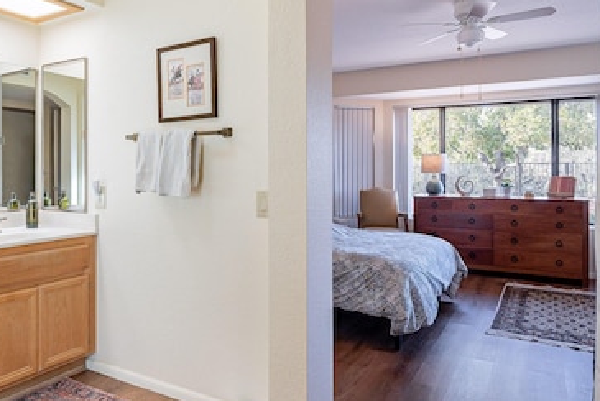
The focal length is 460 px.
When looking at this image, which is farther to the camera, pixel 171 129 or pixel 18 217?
pixel 18 217

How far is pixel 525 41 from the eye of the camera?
470cm

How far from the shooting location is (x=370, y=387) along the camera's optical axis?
9.52ft

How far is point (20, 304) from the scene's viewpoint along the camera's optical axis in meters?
2.36

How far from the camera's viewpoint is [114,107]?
8.68 feet

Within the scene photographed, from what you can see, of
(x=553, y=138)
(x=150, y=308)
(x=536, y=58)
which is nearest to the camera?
(x=150, y=308)

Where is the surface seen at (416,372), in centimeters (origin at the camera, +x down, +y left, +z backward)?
(107, -71, -314)

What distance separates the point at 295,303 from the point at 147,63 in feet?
5.13

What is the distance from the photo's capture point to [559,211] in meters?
5.52

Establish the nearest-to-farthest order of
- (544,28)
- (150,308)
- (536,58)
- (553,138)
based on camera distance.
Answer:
(150,308), (544,28), (536,58), (553,138)

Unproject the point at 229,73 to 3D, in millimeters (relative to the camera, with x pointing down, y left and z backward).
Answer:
(-653, 367, -2278)

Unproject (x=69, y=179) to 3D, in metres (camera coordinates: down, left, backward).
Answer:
(-0.14, 1.53, -2.86)

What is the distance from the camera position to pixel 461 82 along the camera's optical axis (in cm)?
545

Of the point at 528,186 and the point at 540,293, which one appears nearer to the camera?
the point at 540,293

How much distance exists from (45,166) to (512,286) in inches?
188

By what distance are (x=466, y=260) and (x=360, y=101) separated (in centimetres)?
240

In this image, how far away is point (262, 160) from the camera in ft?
7.39

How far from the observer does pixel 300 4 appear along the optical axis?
77.4 inches

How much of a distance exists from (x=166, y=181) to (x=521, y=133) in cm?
513

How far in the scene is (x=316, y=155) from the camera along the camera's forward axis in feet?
6.89

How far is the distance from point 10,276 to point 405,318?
2.47 m

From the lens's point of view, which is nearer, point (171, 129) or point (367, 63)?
point (171, 129)

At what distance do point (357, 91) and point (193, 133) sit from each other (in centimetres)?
393
